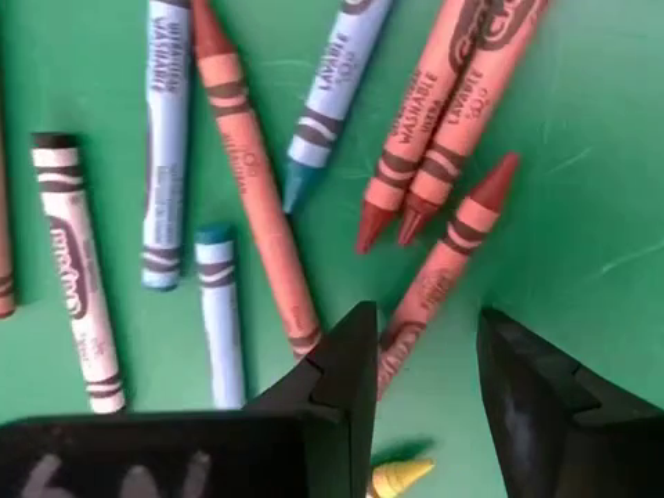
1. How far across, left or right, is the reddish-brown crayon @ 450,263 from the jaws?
0.003 meters to the right
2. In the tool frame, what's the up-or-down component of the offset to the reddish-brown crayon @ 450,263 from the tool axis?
0.018 meters up
